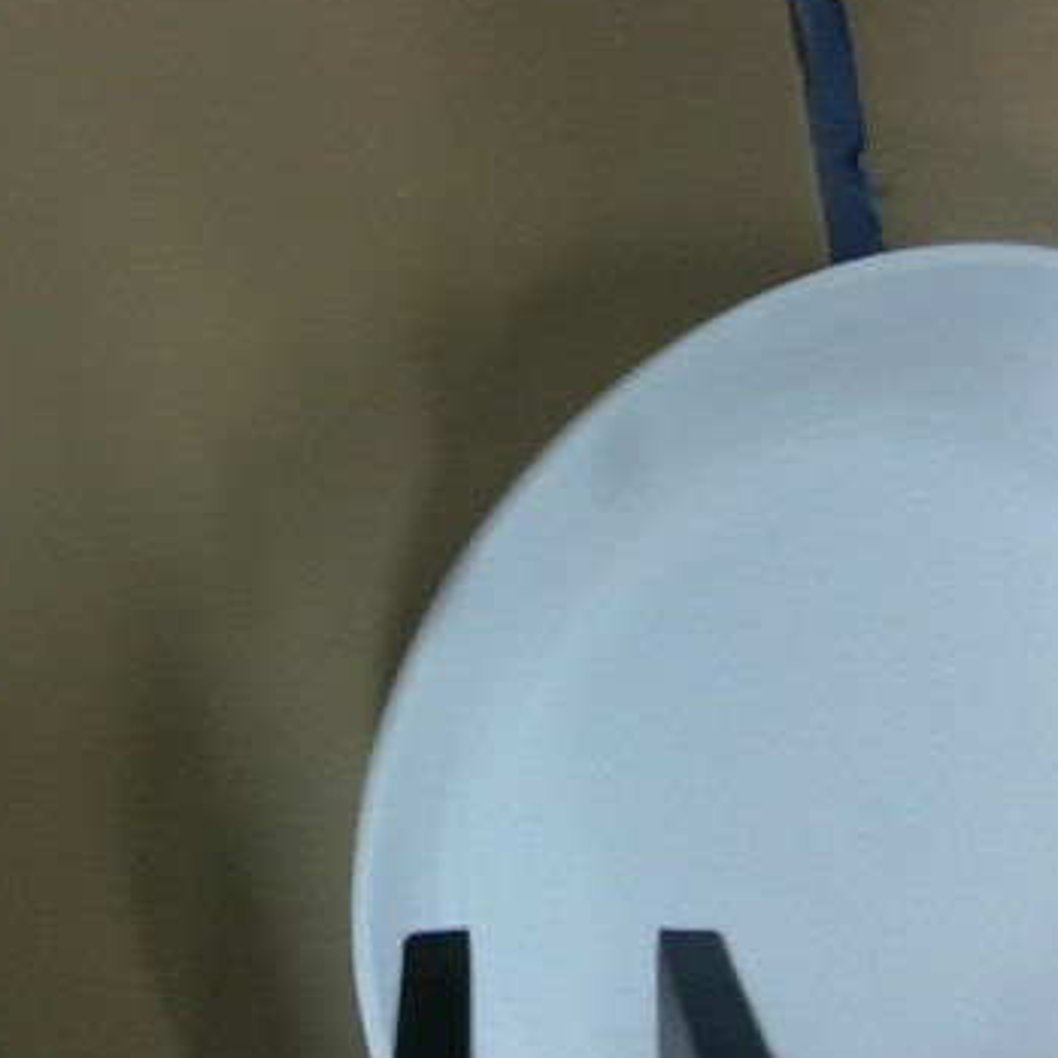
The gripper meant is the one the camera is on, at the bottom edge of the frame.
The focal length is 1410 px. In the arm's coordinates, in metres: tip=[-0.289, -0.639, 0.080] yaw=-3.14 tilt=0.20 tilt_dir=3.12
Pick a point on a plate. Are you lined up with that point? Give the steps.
Plate: pixel (941, 641)
Spot straight below the gripper: (442, 813)
Gap right in the image ~ 0.093 m
Gap up in the image ~ 0.022 m
Image right, in the arm's axes = (cos(yaw), sin(yaw)) = (cos(-3.14), sin(-3.14)) = (-1.000, -0.002)
Image up, in the arm's axes = (-sin(yaw), cos(yaw)) = (0.002, -1.000)
Move = gap right * image right + gap up * image up = 0.093 * (-1.000, -0.002) + 0.022 * (0.002, -1.000) = (-0.093, -0.022) m
New position = tip + move = (-0.289, -0.639) + (-0.093, -0.022) = (-0.382, -0.661) m
Distance to move = sqrt((-0.093)**2 + (-0.022)**2) = 0.096 m
Lined up (within 0.02 m)? 0.096 >= 0.02, so no
